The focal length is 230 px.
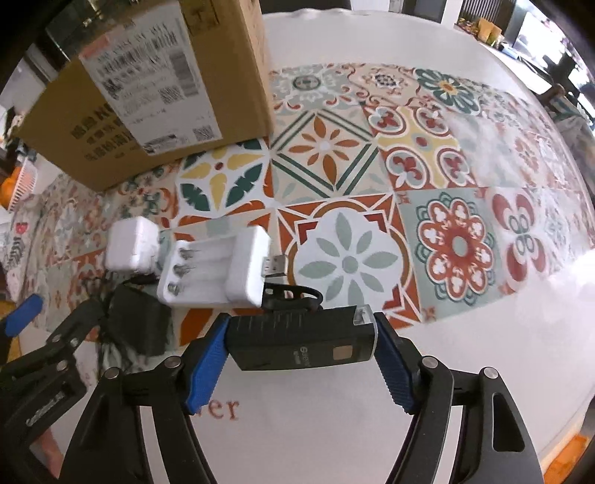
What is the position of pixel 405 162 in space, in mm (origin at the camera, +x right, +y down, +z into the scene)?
(87, -78, 166)

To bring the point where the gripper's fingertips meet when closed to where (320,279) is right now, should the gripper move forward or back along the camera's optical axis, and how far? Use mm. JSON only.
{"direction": "forward", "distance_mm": 23}

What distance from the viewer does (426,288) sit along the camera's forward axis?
0.472ft

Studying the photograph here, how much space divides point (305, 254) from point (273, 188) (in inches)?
2.26

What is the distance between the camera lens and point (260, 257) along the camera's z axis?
130 mm

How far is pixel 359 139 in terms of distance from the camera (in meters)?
0.17

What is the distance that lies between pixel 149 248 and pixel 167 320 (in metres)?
0.06

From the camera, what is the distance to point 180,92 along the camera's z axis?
0.11 metres

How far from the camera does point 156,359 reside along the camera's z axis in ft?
0.49

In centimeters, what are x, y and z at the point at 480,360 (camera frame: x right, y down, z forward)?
(14.4, 8.3, 12.7)

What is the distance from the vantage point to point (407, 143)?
0.17 meters

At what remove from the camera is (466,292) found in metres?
0.14

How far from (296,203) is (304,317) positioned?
3.52 inches

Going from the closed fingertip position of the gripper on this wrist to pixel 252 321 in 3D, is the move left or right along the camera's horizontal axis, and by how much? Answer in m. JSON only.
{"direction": "left", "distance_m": 0.025}

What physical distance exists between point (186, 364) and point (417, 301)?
0.14m

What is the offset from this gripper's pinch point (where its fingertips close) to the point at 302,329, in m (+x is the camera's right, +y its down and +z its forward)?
(0.000, -0.003, -0.027)

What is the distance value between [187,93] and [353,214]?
14.8 cm

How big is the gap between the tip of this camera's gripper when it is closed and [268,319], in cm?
2.8

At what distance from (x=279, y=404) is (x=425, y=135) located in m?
0.26

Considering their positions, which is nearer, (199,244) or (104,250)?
(199,244)

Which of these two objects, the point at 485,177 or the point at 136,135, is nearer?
the point at 136,135

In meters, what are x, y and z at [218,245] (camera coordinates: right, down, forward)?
(-0.053, -0.007, 0.140)

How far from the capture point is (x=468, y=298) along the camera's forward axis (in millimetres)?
139

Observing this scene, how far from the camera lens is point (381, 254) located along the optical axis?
0.499 feet
